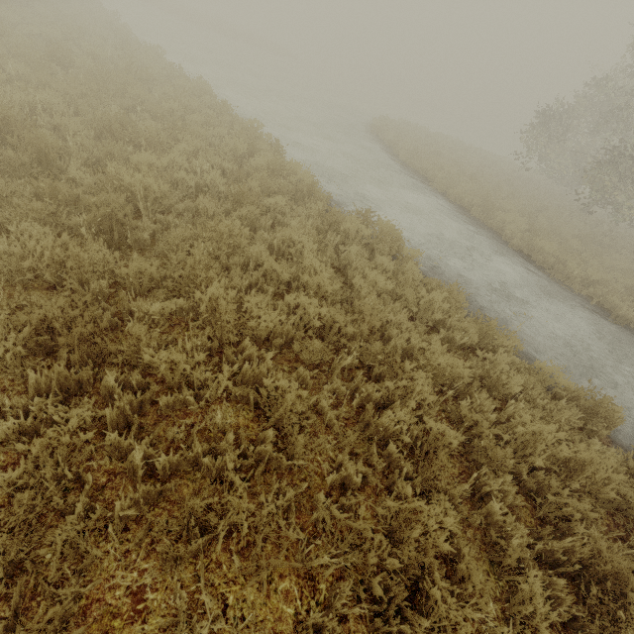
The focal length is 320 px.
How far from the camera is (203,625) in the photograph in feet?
6.60

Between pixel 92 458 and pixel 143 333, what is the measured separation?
115cm

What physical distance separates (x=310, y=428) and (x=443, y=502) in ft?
4.92

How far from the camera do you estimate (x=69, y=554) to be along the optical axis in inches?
88.4

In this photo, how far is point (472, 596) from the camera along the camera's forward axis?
287cm

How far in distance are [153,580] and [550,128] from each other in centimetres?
2365

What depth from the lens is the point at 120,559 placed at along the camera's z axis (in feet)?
7.57

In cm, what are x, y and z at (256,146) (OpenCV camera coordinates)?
(-168, -470, 872)

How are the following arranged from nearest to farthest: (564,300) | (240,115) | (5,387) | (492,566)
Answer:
(5,387), (492,566), (564,300), (240,115)

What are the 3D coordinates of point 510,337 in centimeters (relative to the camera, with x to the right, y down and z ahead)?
(368, 39, 603)

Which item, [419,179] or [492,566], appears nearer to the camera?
[492,566]

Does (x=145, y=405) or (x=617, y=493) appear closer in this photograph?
(x=145, y=405)

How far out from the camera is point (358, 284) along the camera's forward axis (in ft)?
17.4

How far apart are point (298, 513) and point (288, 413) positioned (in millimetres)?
885

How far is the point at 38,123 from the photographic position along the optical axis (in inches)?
244

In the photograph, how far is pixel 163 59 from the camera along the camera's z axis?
13.0 meters

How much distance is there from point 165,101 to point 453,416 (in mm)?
10519

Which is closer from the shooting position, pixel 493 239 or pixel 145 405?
pixel 145 405

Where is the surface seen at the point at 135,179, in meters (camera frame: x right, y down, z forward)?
(-3.03, -2.29, 5.28)

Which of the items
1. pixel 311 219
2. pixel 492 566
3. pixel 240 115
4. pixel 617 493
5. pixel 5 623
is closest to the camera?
pixel 5 623

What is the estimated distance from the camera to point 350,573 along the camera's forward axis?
255cm

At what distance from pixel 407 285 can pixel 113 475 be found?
4.78 meters

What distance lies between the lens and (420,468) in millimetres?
3387
